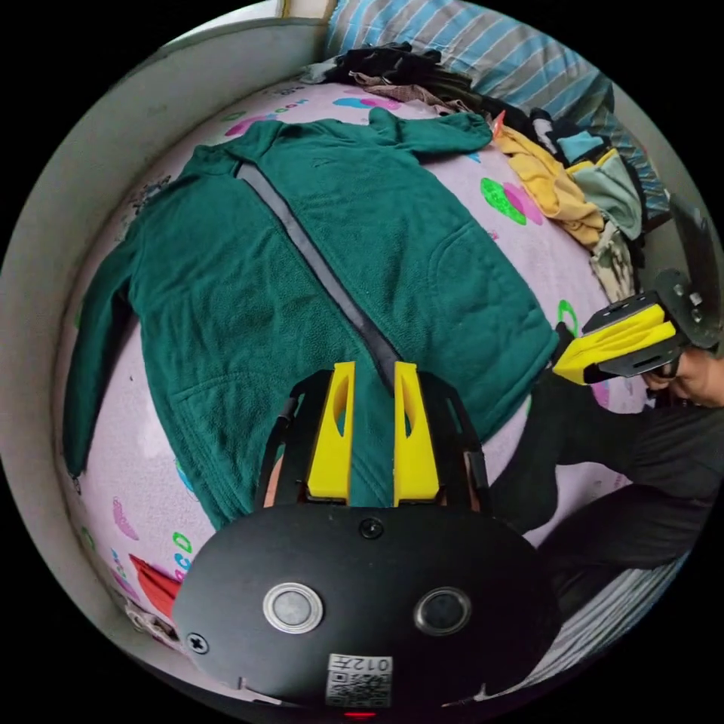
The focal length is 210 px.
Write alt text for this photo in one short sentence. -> Two grippers with yellow fingers work around a garment spread out on a patterned sheet.
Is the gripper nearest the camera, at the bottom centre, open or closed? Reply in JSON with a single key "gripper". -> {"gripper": "open"}
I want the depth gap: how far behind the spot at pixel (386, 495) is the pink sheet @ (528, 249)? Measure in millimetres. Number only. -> 108
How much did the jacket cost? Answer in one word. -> Unknown
